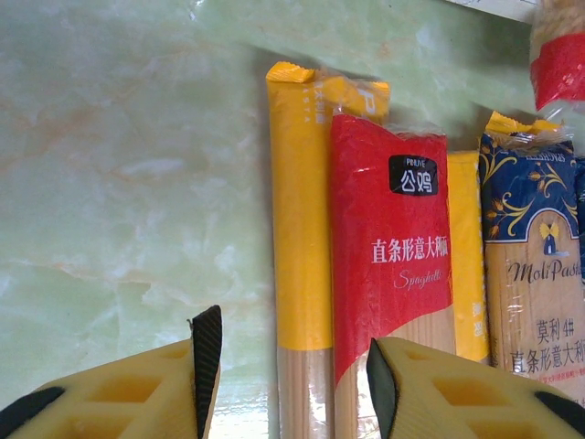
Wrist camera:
**Is a small leftward camera yaw a good way to centre the yellow pack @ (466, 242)?**
no

**After the wrist spins the camera 360 degrees about its viewing axis, where does the red spaghetti bag @ (388, 176) appear, right or left?**
right

**In the camera image, does the yellow pack fail to be on the gripper's right?**
no

